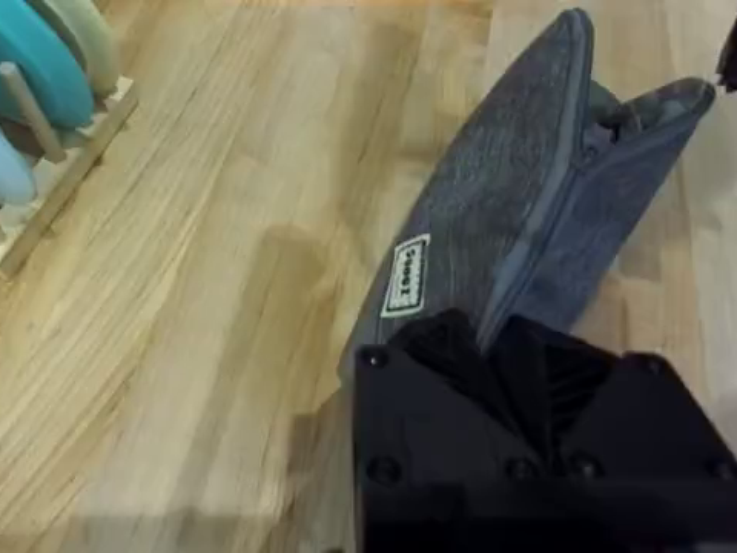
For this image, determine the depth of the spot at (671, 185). 14.1 in
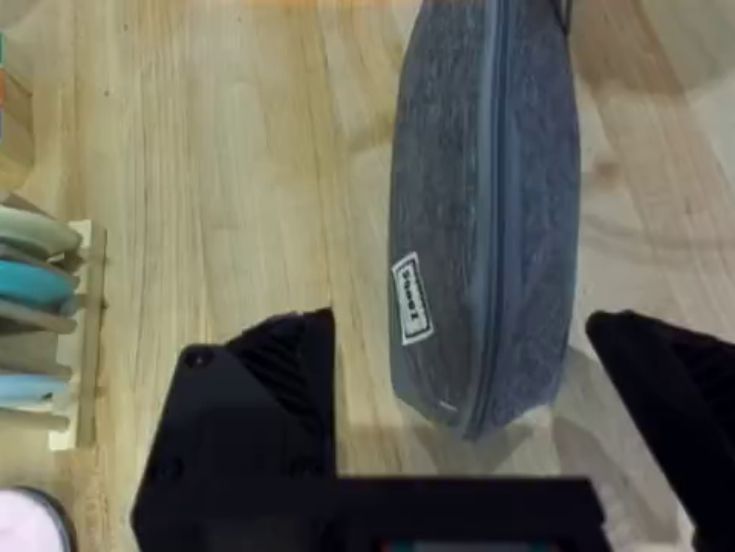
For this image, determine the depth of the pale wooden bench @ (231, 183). 12.7 in
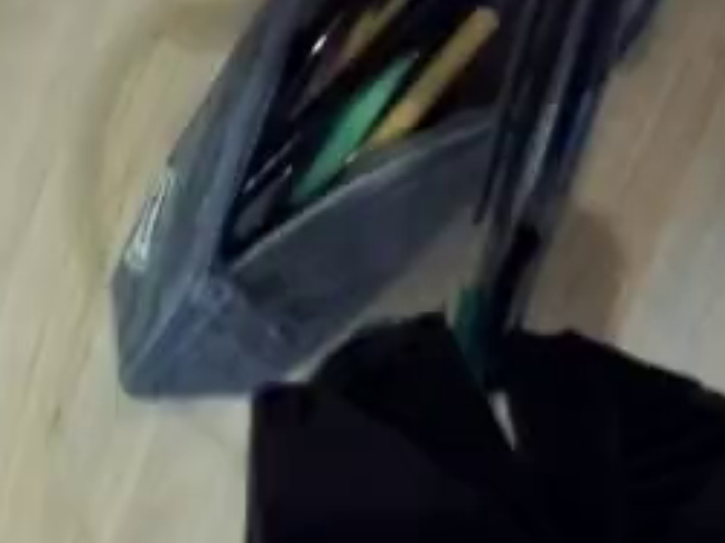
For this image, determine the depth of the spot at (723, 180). 15.7 in
